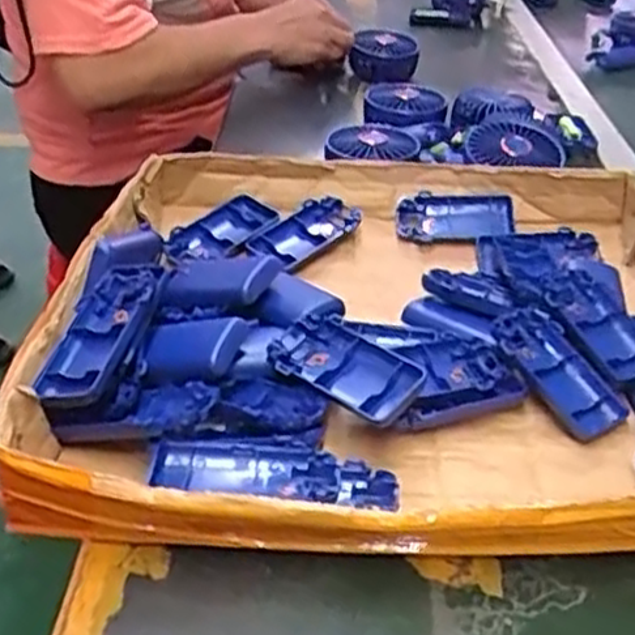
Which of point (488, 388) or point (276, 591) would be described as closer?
point (276, 591)

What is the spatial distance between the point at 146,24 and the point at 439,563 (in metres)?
0.609

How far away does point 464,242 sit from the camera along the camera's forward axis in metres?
0.675

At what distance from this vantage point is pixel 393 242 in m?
0.694

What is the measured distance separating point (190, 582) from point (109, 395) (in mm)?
117

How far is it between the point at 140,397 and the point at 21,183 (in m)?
1.871

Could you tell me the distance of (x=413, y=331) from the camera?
576 millimetres

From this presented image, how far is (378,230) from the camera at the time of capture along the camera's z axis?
701 mm

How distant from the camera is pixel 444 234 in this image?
0.682 m

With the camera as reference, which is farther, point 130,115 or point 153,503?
point 130,115

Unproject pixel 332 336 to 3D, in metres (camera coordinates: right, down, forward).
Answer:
(0.009, 0.011, 0.526)

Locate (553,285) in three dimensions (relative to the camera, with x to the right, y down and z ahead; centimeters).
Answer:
(16.2, -2.2, 58.4)

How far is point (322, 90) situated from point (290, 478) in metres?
0.631

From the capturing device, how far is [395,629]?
413 mm

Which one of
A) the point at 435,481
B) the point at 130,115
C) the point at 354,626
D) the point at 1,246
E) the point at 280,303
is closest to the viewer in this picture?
the point at 354,626

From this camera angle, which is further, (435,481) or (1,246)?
(1,246)

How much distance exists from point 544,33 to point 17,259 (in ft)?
4.532

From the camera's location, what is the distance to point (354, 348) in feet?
1.692

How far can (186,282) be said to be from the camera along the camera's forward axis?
1.904 ft

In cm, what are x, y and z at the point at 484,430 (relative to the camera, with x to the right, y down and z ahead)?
(9.9, 6.7, 51.3)

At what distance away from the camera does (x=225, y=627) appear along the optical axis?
1.360 ft

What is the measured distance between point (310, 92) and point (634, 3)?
2.051 ft

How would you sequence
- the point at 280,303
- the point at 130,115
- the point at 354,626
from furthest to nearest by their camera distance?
1. the point at 130,115
2. the point at 280,303
3. the point at 354,626
